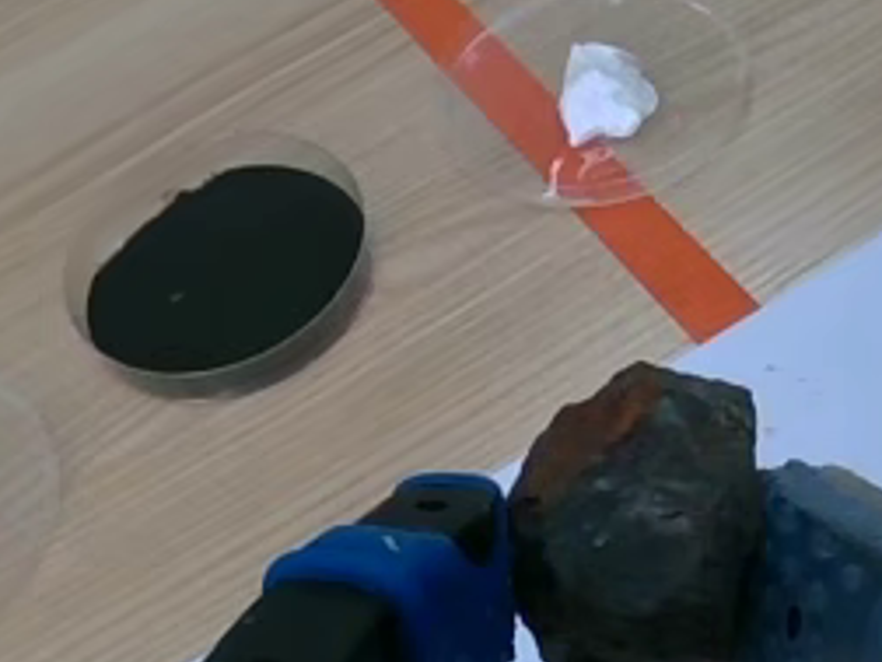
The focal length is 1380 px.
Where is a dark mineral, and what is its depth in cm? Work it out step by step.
Pixel: (642, 506)
Endpoints: (512, 537), (761, 537)
Apparent size = 761 - 512 = 249 px
Actual size ≈ 2.3 cm
Distance from the camera = focal length × actual size / apparent size = 1380 × 2.3 / 249 = 12.7 cm
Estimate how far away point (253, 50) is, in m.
0.440
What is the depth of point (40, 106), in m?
0.444
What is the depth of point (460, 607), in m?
0.121
